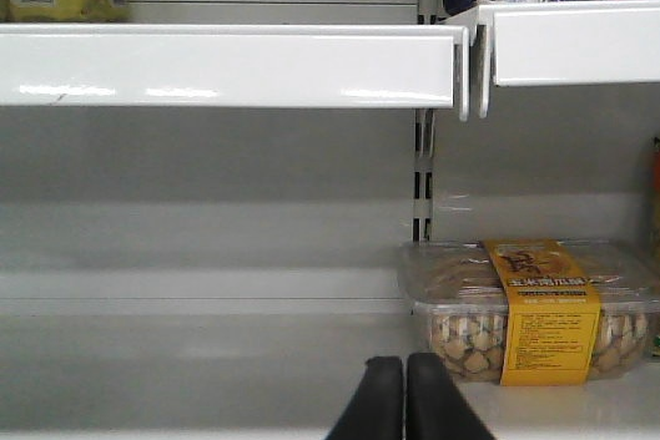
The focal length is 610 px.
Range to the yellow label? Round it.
It's roughly 50 centimeters from the lens.

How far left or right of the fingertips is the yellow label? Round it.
12 centimeters to the right, approximately.

